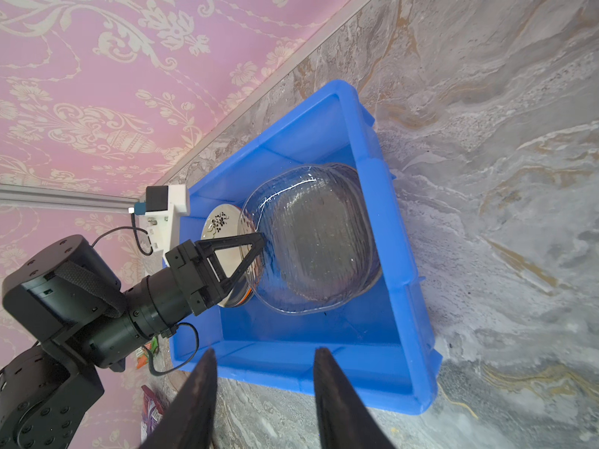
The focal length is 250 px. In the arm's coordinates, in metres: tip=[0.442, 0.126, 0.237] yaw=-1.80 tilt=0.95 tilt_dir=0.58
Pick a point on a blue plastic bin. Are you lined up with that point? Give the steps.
Blue plastic bin: at (378, 335)
Spot straight below the gripper: (416, 296)
Offset right in the image ≈ -0.041 m
Offset up in the image ≈ -0.043 m
Image right, in the arm's axes = (cos(yaw), sin(yaw)) = (cos(-1.80), sin(-1.80)) = (-0.227, -0.974)
Image up, in the arm's axes = (-sin(yaw), cos(yaw)) = (0.974, -0.227)
Move = offset right * image right + offset up * image up = -0.041 * (-0.227, -0.974) + (-0.043) * (0.974, -0.227) = (-0.033, 0.050) m
Goal = tip + move = (0.442, 0.126) + (-0.033, 0.050) = (0.409, 0.176) m
Length of the move = sqrt((-0.033)^2 + 0.050^2) = 0.060 m
Lined up (within 0.02 m)? 0.060 >= 0.02, so no
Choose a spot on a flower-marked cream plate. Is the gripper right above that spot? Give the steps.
Flower-marked cream plate: at (221, 225)
Spot straight below the gripper: (416, 296)
Offset right in the image ≈ -0.282 m
Offset up in the image ≈ 0.084 m
Image right, in the arm's axes = (cos(yaw), sin(yaw)) = (cos(-1.80), sin(-1.80)) = (-0.227, -0.974)
Image up, in the arm's axes = (-sin(yaw), cos(yaw)) = (0.974, -0.227)
Move = offset right * image right + offset up * image up = -0.282 * (-0.227, -0.974) + 0.084 * (0.974, -0.227) = (0.146, 0.256) m
Goal = tip + move = (0.442, 0.126) + (0.146, 0.256) = (0.588, 0.382) m
Length of the move = sqrt(0.146^2 + 0.256^2) = 0.295 m
Lined up (within 0.02 m)? 0.295 >= 0.02, so no
